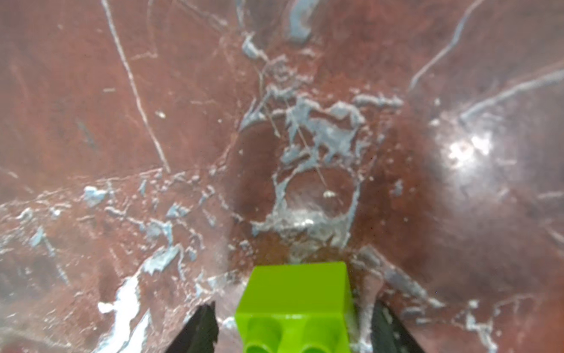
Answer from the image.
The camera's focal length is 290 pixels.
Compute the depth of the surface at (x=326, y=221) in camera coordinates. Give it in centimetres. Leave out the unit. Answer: 8.9
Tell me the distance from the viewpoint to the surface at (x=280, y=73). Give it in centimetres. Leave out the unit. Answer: 7.4
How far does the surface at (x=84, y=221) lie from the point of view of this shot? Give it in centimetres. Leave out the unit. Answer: 11.5
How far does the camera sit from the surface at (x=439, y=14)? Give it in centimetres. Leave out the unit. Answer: 6.0
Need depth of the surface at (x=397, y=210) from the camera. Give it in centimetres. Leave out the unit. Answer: 8.2
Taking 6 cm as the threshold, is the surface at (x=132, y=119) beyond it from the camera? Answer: yep
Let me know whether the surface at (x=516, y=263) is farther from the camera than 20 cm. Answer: nope
